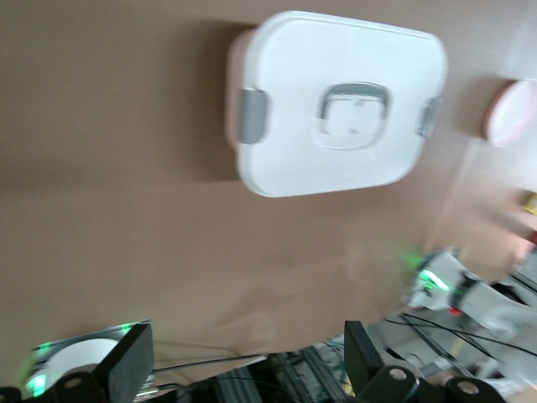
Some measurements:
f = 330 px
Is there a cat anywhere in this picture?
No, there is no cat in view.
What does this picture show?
It shows a white-lidded container on a brownish tabletop, with robotic equipment and cables along the lower part of the view.
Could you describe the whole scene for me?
A container with a white lid and grey side clips sits on a smooth brownish surface, with a round pinkish item partly visible at the right edge. Along the bottom are dark gripper parts, black cables and pale robotic hardware with glowing green lights. The picture looks slightly blurry.
how much the gripper must go left-right, up-down and front-back for touching the box seen at (336, 168)?
10.8 cm right, 8.9 cm up and 34.0 cm forward
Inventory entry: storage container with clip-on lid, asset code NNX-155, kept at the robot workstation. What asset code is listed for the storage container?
NNX-155
